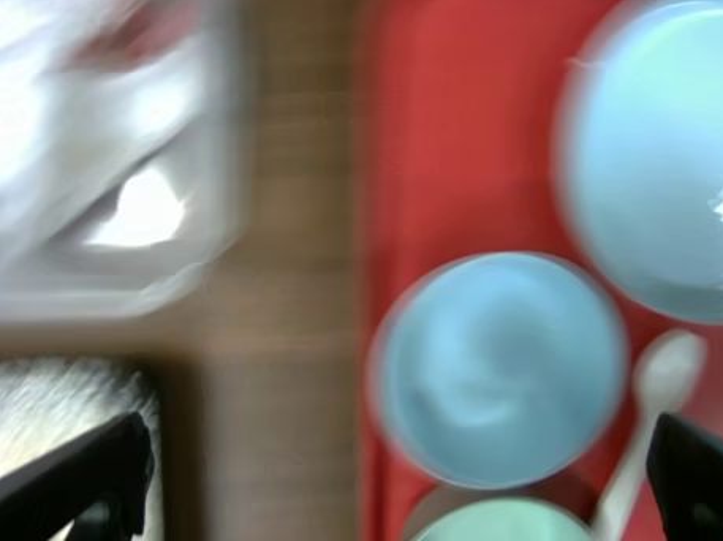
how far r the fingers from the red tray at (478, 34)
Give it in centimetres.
23.0
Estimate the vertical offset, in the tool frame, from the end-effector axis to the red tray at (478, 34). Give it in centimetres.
6.0 up
